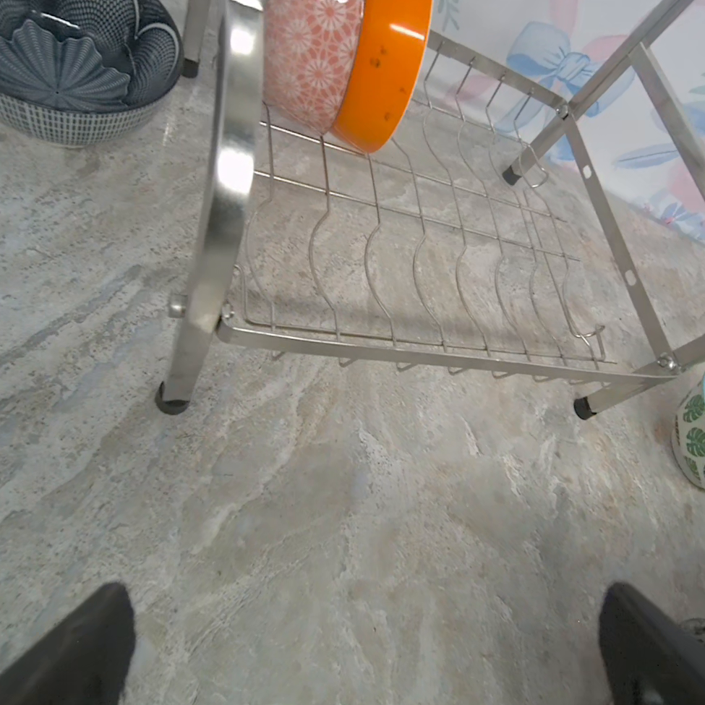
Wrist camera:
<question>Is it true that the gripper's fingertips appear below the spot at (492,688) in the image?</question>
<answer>no</answer>
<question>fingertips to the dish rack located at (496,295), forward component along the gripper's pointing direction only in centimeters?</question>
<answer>31.0cm</answer>
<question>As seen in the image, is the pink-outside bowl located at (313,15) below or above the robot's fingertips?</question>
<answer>above</answer>
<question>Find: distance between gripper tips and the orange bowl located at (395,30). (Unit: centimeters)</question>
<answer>23.5cm</answer>
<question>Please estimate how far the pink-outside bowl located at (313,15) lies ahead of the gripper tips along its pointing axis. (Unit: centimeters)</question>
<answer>20.1cm</answer>
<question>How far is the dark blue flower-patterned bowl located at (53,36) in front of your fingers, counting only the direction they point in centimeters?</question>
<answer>25.3cm</answer>
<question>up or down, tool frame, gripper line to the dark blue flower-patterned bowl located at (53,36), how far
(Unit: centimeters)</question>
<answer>up 10.3cm</answer>
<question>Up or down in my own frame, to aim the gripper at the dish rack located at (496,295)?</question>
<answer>down</answer>
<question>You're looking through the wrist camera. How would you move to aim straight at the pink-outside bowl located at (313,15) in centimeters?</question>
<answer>left 2.4cm, up 10.8cm</answer>
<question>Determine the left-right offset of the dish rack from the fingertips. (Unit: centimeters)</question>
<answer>right 10.7cm</answer>
